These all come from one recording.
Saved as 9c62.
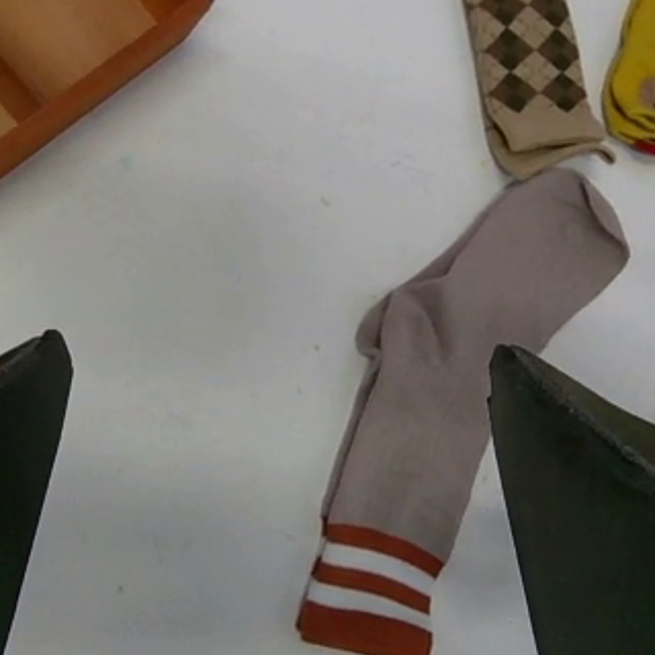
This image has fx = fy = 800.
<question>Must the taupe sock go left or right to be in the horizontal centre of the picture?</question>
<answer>left</answer>
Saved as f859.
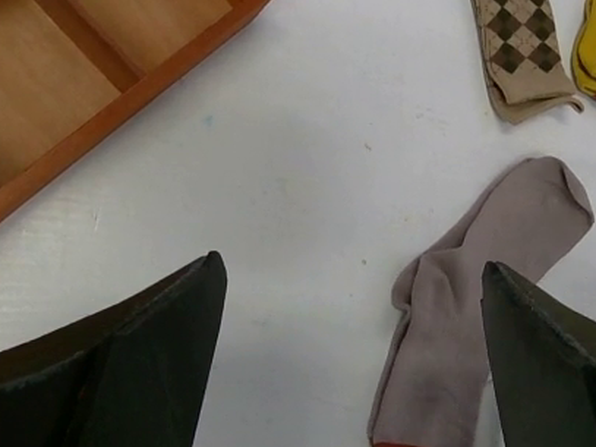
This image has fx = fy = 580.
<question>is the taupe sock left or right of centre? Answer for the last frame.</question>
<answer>right</answer>
